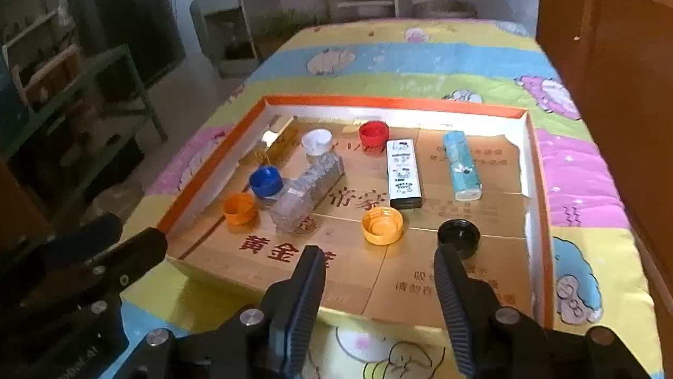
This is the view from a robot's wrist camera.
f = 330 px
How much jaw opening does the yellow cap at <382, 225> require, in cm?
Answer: approximately 3 centimeters
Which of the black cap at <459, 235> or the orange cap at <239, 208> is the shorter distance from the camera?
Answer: the black cap
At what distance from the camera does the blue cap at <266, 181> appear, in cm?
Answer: approximately 28 centimeters
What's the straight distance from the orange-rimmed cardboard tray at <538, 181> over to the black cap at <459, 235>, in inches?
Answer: approximately 3 inches
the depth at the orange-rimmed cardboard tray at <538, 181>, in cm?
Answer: approximately 24 centimeters
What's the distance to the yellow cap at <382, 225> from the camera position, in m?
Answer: approximately 0.25 meters
